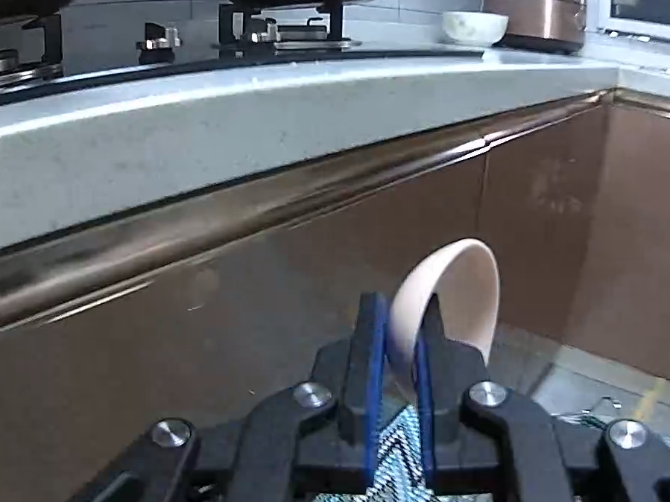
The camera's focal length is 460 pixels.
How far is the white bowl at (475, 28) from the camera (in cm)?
123.1
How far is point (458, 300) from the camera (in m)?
0.128
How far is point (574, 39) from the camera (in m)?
1.256
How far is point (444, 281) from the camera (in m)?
0.120
